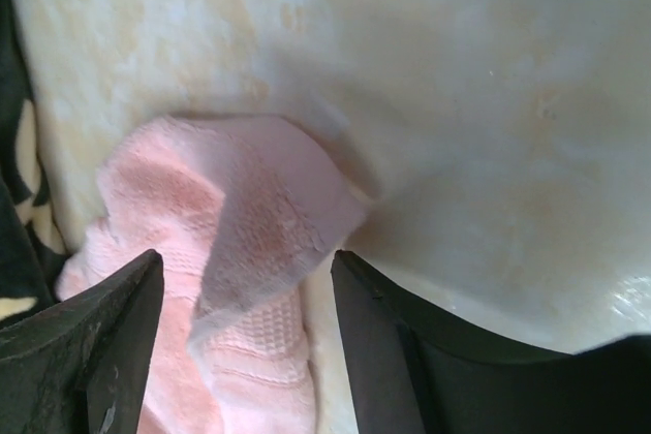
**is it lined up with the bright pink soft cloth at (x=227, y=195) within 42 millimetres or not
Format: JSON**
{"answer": true}

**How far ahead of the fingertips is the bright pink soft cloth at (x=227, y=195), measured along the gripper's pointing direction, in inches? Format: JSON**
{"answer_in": 0.5}

